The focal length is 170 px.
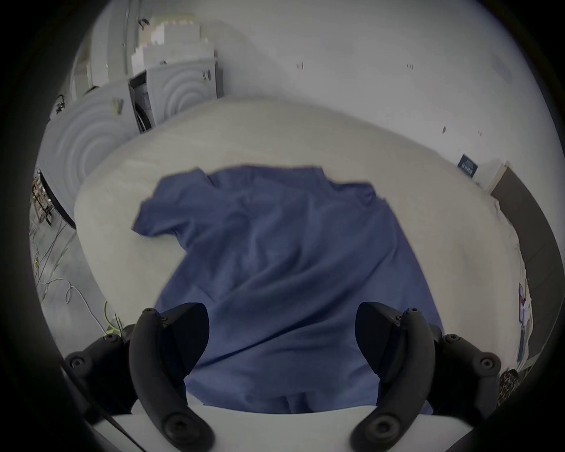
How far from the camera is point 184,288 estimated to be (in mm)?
166

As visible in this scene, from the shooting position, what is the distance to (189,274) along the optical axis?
0.573 feet

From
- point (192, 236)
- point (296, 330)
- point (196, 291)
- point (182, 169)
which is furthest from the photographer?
point (182, 169)

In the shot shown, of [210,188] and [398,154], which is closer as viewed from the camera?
[210,188]

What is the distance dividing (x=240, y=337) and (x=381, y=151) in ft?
1.93

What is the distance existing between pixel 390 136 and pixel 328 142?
0.46 metres

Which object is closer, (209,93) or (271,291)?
(271,291)

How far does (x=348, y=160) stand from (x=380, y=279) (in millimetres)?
293

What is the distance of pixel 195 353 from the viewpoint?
0.07 m

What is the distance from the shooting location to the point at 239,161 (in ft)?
1.09

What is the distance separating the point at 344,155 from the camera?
384 millimetres

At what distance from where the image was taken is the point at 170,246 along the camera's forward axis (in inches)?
7.77

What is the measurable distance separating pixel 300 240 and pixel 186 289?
0.502ft

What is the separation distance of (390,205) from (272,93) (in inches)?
44.31

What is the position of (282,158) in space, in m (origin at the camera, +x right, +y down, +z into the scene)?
(0.000, -0.150, 0.347)

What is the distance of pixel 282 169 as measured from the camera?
31.4 centimetres

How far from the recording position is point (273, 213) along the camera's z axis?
0.23 metres

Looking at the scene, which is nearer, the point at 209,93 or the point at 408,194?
the point at 408,194

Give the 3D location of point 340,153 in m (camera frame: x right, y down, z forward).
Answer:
(0.147, -0.187, 0.386)

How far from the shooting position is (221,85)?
3.161ft

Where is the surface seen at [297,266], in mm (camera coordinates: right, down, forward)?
(17, 47, 191)

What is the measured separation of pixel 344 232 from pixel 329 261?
0.182 feet

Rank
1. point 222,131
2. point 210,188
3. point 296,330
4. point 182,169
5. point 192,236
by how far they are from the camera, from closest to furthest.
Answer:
point 296,330
point 192,236
point 210,188
point 182,169
point 222,131
